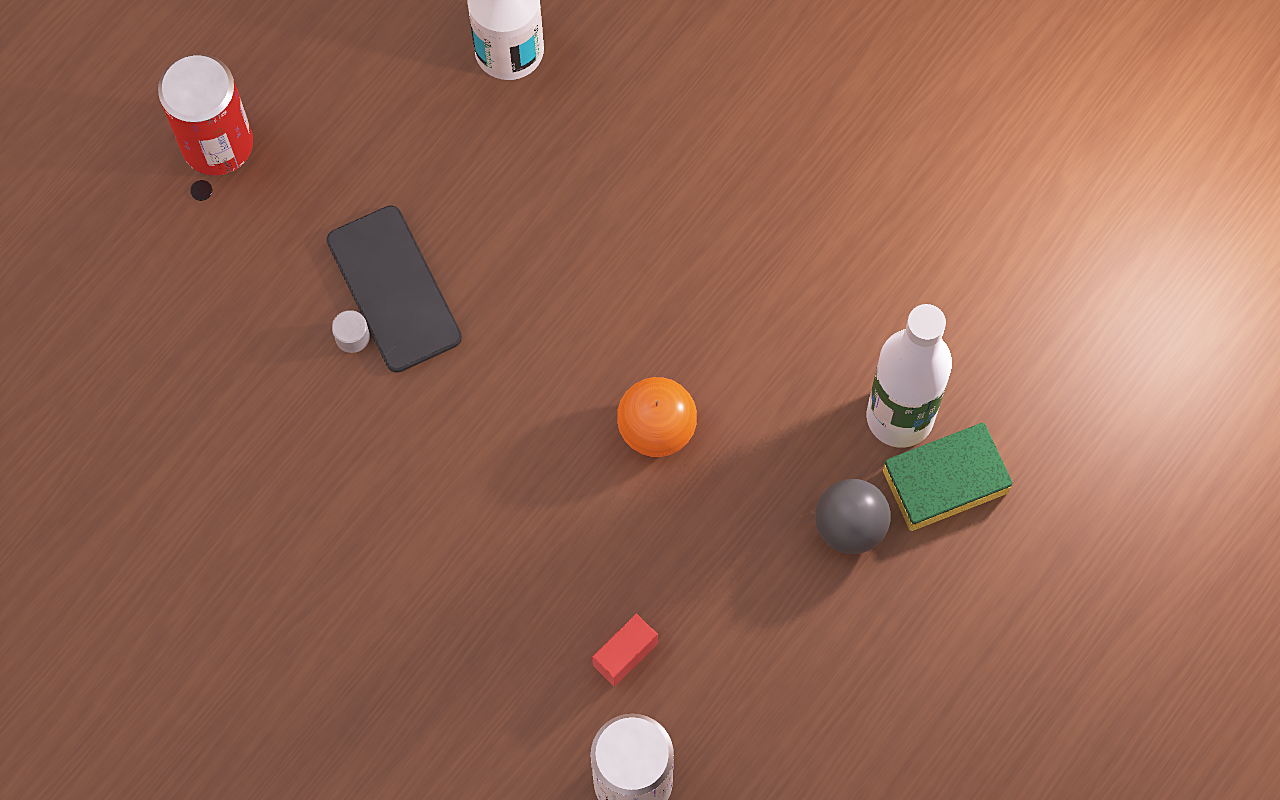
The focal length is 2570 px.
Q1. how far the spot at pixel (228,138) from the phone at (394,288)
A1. 0.20 meters

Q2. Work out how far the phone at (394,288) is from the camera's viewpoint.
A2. 2.29 meters

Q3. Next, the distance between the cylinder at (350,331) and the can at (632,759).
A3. 0.48 meters

